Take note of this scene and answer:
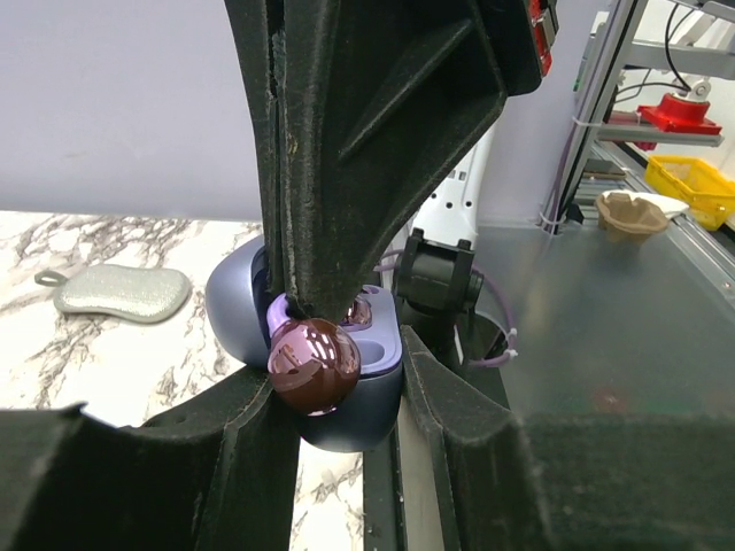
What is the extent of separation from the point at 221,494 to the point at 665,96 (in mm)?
1458

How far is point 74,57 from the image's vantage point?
609 millimetres

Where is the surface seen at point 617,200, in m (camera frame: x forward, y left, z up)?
(0.764, -0.422, 0.138)

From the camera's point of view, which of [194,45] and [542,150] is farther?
[542,150]

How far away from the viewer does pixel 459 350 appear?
0.534m

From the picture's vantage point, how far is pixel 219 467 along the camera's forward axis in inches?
2.37

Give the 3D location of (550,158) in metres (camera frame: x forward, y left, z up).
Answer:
(0.714, -0.287, 0.195)

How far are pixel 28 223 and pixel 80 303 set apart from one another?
0.252 metres

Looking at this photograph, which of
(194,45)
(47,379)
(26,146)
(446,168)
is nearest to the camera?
(446,168)

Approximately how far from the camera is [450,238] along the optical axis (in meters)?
0.435

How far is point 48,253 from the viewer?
62.2 cm

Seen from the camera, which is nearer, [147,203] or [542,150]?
[542,150]

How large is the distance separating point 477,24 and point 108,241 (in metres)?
0.681

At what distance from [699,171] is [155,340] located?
9.184 feet

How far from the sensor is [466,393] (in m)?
0.087

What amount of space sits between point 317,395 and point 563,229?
763 millimetres

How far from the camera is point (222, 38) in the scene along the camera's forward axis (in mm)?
598

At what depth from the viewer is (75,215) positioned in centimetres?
69.8

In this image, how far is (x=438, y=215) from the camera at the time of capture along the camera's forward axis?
43.5 centimetres

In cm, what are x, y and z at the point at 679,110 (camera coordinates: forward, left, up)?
(115.1, -79.9, 44.0)

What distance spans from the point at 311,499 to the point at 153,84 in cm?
58.9

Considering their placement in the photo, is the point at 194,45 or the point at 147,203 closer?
the point at 194,45

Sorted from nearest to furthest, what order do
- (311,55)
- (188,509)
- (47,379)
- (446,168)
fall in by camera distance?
(188,509), (311,55), (446,168), (47,379)
